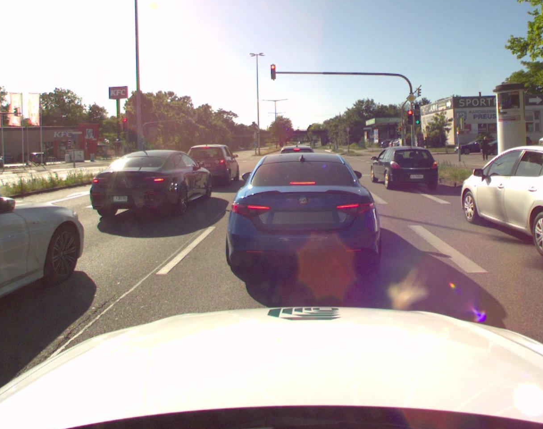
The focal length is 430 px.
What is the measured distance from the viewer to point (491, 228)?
25.2 ft

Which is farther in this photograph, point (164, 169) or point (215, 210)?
point (215, 210)

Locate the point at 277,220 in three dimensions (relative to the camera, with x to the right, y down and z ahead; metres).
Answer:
(0.08, 0.04, 4.80)

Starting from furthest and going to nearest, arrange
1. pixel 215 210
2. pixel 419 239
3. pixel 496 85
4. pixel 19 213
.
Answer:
pixel 496 85 > pixel 215 210 > pixel 419 239 > pixel 19 213

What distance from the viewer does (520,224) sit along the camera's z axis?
6.34 m

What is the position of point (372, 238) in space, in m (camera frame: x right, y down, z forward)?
(1.10, 0.24, 4.70)

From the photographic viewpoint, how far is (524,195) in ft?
20.1

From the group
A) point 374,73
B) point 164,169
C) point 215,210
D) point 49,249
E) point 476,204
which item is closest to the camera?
point 49,249

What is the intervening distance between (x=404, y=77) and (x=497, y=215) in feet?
60.3

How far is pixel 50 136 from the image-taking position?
7419cm

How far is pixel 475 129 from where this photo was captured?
52.4 meters

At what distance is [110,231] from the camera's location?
8.32 m

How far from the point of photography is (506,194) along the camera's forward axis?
6.63 metres

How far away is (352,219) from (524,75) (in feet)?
280

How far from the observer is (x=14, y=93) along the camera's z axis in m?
52.5

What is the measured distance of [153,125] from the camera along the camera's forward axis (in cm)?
7144

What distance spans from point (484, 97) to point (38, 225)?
5724 centimetres

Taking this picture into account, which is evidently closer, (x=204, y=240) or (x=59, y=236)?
(x=59, y=236)

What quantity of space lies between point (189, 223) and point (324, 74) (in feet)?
58.1

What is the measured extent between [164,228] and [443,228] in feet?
16.6

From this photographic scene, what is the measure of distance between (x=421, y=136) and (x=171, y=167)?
49666 mm

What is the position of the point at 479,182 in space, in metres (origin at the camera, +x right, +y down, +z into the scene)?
(3.84, -0.59, 7.75)

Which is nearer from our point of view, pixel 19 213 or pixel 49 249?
pixel 19 213
